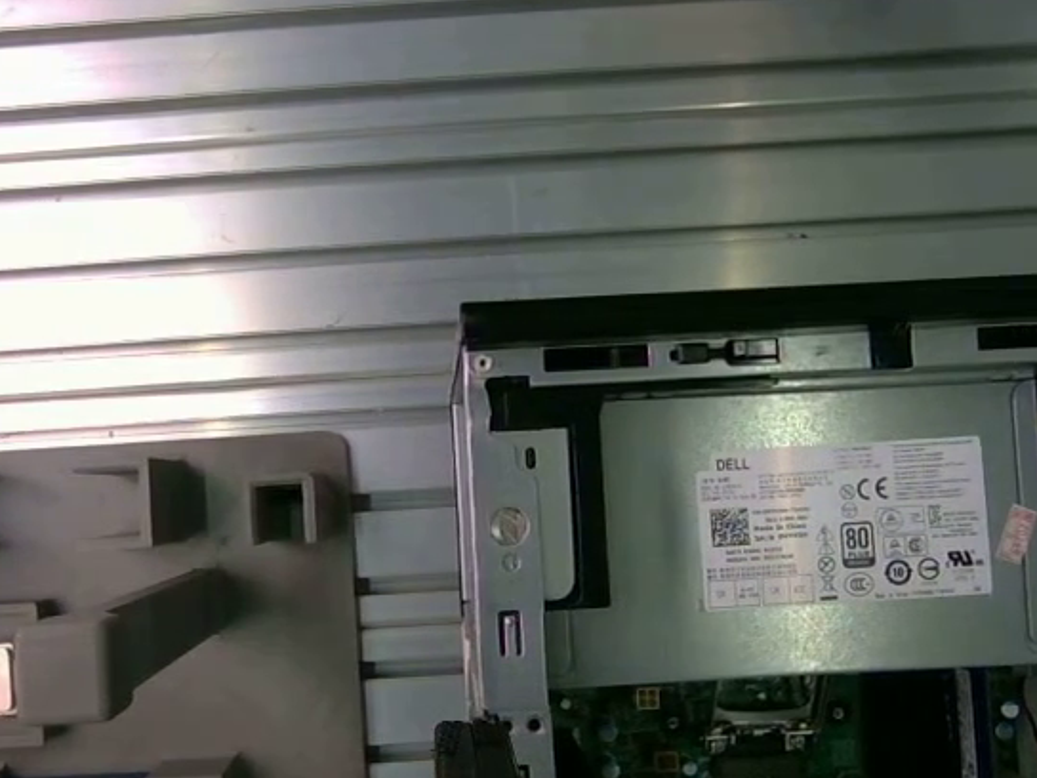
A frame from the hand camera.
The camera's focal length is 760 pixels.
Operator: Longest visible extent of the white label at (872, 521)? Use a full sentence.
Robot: Taking its longest dimension, the white label at (872, 521) measures about 0.077 m.
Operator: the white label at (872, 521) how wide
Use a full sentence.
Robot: The white label at (872, 521) has a width of 0.041 m.
